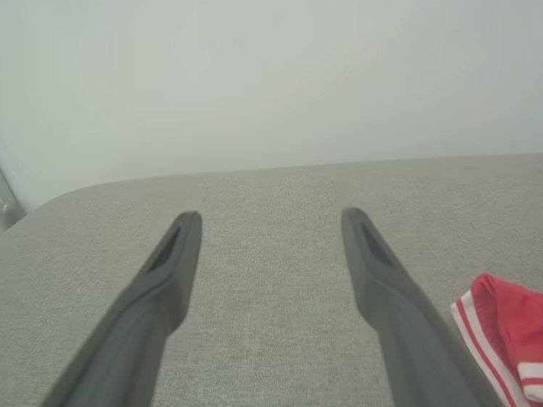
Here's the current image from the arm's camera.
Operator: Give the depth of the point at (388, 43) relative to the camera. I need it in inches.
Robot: About 23 in
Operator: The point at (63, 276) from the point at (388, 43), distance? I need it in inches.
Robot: About 22 in
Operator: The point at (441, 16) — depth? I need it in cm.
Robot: About 55 cm
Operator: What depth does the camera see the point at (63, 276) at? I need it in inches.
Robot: About 13 in
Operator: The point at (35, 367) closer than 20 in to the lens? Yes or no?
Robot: Yes
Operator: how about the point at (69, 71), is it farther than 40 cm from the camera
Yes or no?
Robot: Yes
